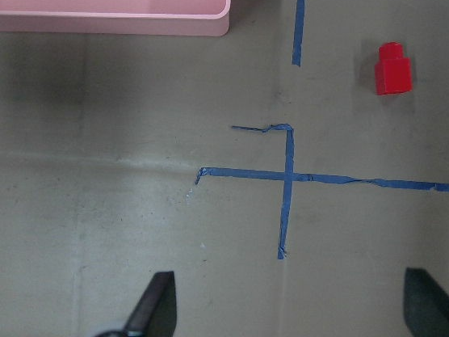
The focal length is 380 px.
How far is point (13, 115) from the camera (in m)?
0.452
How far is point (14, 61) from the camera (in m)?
0.449
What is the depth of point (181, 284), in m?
0.460
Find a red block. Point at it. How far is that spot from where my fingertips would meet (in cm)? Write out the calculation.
Where the fingertips would meet: pixel (287, 278), depth ≈ 16.0 cm
Red block: pixel (393, 66), depth ≈ 42.1 cm
Ahead = object depth - fingertip depth = 42.1 - 16.0 = 26.1 cm
Right of the fingertips ≈ 13.8 cm
Down from the fingertips ≈ -14.3 cm
Distance = √(ahead² + right² + down²) = √(26.1² + 13.8² + (-14.3)²) = 32.8 cm
